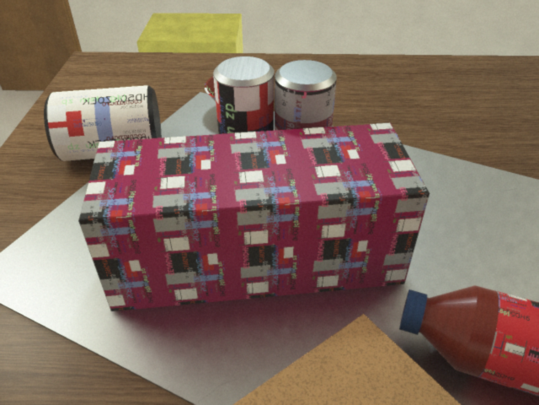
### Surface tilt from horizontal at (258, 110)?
Roughly 90 deg.

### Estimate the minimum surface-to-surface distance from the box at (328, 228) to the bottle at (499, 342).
Roughly 1.3 inches.

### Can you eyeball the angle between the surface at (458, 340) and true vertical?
Roughly 25 deg.

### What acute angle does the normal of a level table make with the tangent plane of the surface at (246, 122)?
Roughly 0 deg.

